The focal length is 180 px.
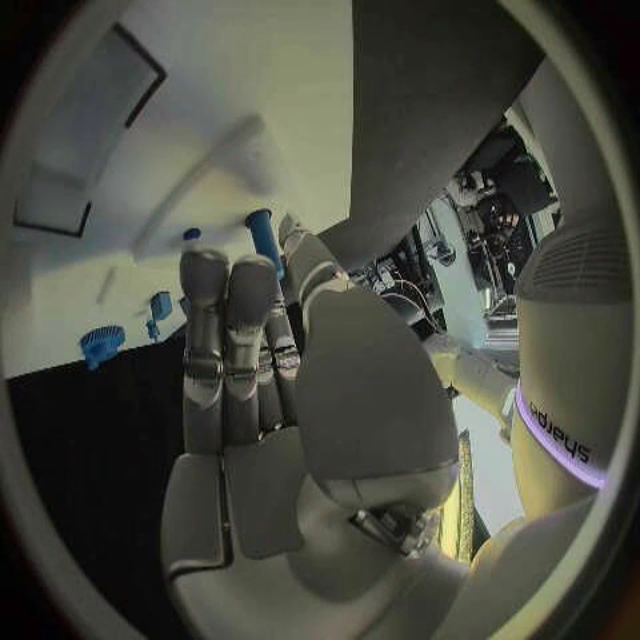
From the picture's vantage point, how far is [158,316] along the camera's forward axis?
135mm

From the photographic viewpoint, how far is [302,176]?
0.388 feet

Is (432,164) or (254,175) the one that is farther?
(432,164)

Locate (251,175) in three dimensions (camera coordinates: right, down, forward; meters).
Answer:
(-0.040, -0.071, 0.094)

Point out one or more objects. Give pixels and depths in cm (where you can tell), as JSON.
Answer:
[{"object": "gear", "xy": [100, 344]}, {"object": "blue peg", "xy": [266, 240], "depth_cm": 12.2}]

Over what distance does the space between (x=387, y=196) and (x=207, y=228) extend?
214 mm

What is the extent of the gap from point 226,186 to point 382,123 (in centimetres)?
11.1

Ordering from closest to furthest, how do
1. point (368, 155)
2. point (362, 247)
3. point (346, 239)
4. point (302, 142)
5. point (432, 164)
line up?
point (302, 142) → point (368, 155) → point (432, 164) → point (346, 239) → point (362, 247)

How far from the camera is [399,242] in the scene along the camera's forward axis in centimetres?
52.1

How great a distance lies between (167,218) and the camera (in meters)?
0.078

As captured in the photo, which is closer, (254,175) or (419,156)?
(254,175)

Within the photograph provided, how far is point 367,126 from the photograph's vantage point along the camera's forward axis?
0.310ft

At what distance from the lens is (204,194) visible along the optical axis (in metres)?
0.083

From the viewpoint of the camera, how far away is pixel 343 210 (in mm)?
197

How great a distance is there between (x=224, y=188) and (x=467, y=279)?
11.197ft

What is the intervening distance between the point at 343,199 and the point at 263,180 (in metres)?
0.101

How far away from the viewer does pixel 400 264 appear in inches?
24.75

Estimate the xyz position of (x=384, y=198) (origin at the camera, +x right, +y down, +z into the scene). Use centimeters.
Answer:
(9.1, -12.9, 21.2)
